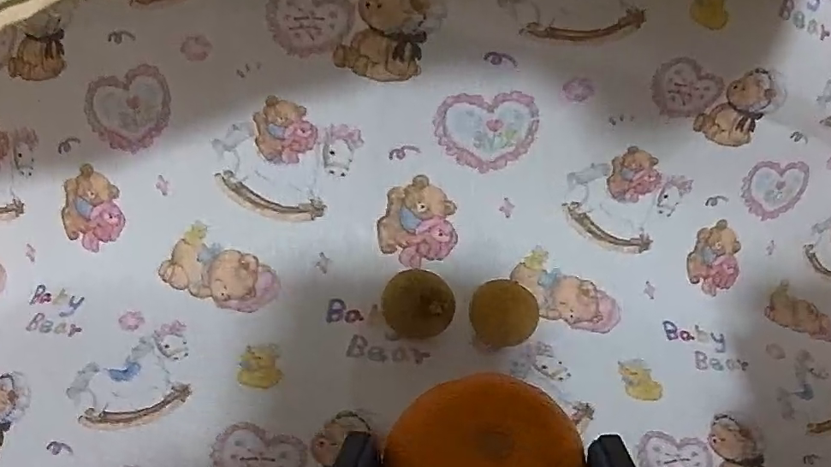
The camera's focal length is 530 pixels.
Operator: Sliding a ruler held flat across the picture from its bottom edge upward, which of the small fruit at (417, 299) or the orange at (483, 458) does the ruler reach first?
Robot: The orange
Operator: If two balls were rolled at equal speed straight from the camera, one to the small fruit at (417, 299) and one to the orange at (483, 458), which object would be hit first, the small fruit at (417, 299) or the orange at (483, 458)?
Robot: The orange
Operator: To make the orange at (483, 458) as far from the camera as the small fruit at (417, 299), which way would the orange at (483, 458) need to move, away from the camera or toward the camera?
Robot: Away from the camera
